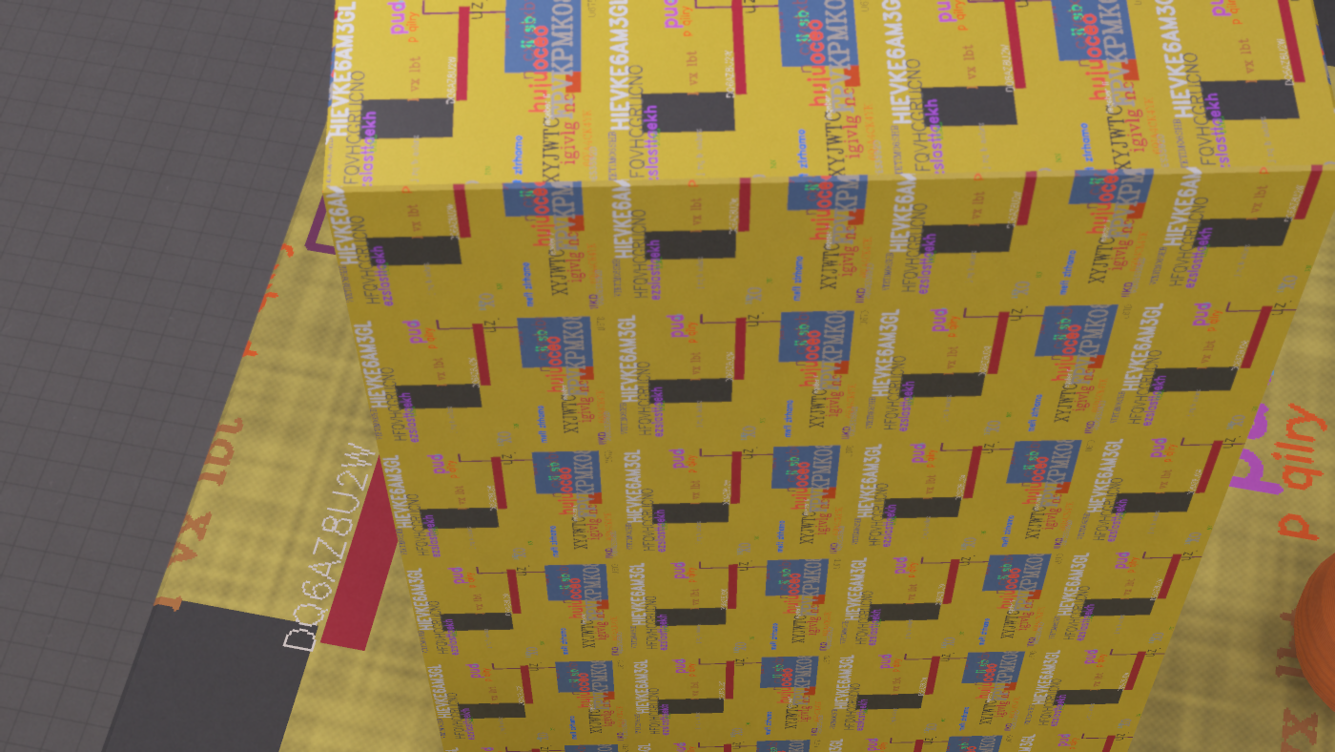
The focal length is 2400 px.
Let me know the depth of the surface at x=793, y=166. Use mm.
451
1000mm — is the surface at x=463, y=702 closer than that to the camera? Reply YES or NO.
YES
distance camera the surface at x=827, y=648
Use mm.
620
I need to know if the surface at x=559, y=361 is closer than 1000mm to the camera. Reply YES or NO.
YES
What's the range from the camera to the surface at x=986, y=593? Use mm.
595
Range to the surface at x=674, y=480? Use mm.
544
Camera distance of the surface at x=1183, y=630? Use mm.
708
